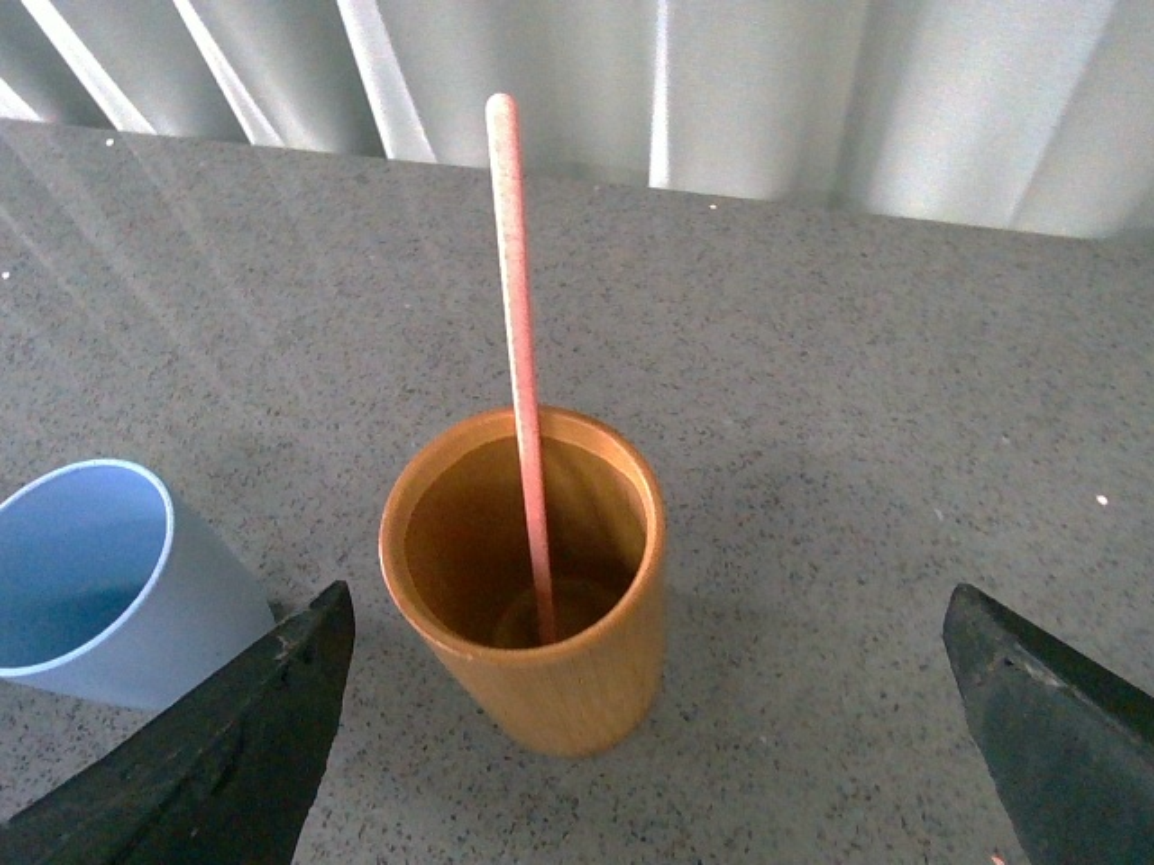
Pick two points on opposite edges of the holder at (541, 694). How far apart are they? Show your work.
True size ≈ 7.7 cm
Opposite edges: (384, 578), (663, 582)
Size in the image = sqrt((663 - 384)^2 + (582 - 578)^2) = 279 px
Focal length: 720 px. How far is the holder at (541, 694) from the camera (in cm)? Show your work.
Depth = focal length * true size / size in the image = 720 * 7.7 / 279 = 19.9 cm
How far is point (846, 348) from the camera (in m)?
0.391
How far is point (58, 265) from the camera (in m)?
0.508
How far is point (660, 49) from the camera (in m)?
0.405
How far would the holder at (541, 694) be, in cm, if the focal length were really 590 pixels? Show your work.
Depth = focal length * true size / size in the image = 590 * 7.7 / 279 = 16.3 cm
